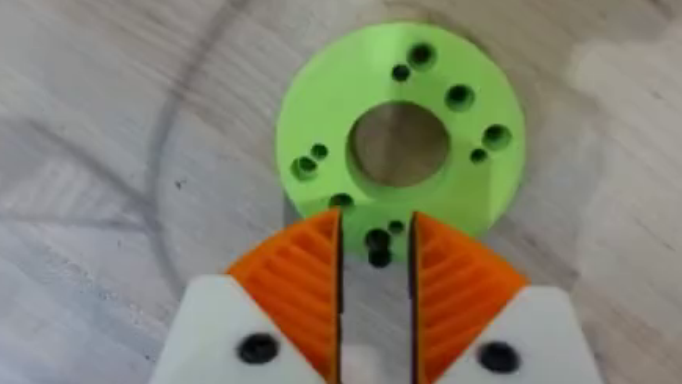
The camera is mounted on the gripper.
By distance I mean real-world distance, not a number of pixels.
pixel (x=562, y=41) / pixel (x=2, y=134) distance: 22.2 centimetres
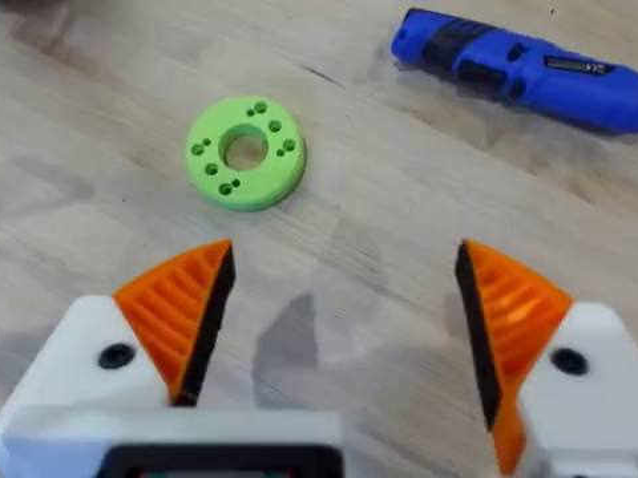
pixel (x=338, y=21) / pixel (x=431, y=114) distance: 11.4 centimetres
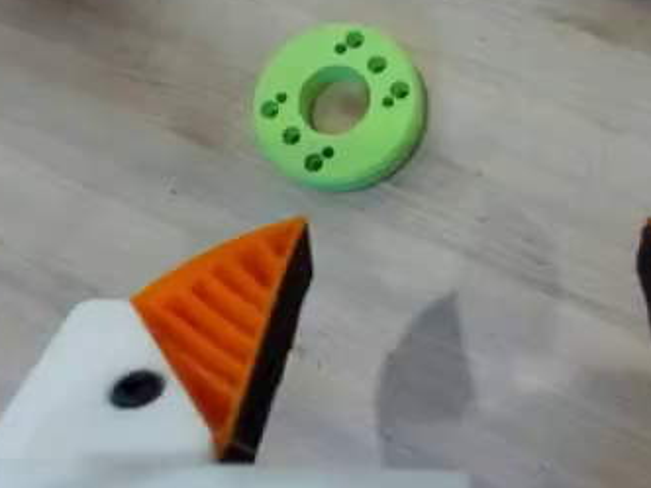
pixel (x=508, y=396) / pixel (x=236, y=51) distance: 24.2 centimetres
